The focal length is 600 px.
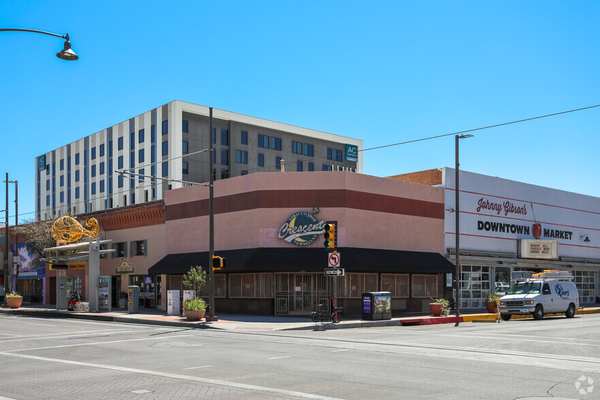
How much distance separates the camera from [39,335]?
21328 mm

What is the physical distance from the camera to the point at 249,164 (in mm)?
77562

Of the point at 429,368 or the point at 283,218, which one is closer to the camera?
the point at 429,368

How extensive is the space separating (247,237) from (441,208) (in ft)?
40.5

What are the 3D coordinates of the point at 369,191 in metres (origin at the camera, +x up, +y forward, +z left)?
(0.46, 32.50, -3.73)

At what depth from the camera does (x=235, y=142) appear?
76188 mm

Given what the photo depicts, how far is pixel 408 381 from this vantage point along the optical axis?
10.8 m

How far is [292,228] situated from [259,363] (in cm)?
1783

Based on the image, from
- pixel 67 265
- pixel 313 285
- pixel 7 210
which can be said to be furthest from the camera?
pixel 7 210

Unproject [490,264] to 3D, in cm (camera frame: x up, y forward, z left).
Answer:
(-425, 3975, -1256)

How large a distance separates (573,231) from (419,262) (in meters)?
20.2

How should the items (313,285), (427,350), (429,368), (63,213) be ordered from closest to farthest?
1. (429,368)
2. (427,350)
3. (313,285)
4. (63,213)

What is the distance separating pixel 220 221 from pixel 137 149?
45685 mm

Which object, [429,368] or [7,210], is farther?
[7,210]

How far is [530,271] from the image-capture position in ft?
140

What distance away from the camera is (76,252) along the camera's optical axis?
132 ft

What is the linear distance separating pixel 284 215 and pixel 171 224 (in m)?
9.44

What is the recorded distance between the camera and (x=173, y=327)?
25391 mm

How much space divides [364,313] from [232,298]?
830cm

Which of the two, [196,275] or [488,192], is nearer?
[196,275]

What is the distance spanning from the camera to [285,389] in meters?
10.1

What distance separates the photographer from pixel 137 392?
394 inches

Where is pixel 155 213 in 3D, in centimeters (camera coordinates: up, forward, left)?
(-86, 3884, 933)
